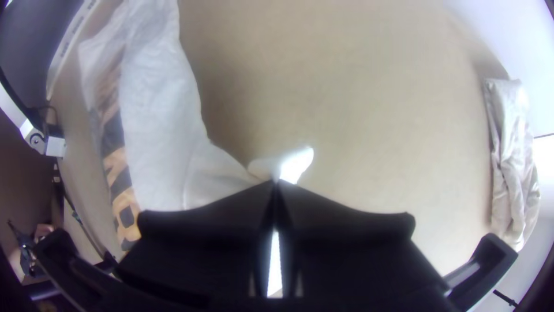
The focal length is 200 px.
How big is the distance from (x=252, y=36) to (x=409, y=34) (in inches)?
8.43

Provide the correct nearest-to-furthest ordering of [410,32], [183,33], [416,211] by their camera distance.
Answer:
[416,211] → [410,32] → [183,33]

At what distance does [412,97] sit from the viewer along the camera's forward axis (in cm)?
19.3

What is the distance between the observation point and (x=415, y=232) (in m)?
0.172

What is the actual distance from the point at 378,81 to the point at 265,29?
15.2 centimetres

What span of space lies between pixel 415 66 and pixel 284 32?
0.566ft

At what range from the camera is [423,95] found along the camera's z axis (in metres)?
0.192

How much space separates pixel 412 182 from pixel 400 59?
0.150 m

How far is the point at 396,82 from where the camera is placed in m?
0.198

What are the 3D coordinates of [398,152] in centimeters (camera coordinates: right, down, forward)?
(13.3, 2.2, 18.9)

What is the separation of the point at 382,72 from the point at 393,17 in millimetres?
100

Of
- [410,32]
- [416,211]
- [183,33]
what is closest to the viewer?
[416,211]

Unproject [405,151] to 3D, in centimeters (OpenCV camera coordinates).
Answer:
(14.3, 2.1, 18.7)

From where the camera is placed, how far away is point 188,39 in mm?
241

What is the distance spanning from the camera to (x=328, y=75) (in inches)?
8.23

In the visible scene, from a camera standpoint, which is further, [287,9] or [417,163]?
[287,9]

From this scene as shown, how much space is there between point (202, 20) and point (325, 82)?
0.200 m

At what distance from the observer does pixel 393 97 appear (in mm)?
197

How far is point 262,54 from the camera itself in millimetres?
222

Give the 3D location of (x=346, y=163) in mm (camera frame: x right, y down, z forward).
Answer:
(71, 32, 195)

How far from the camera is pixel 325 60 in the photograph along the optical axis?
0.695 ft

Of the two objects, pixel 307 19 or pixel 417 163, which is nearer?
pixel 417 163

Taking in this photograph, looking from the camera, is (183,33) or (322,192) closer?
(322,192)
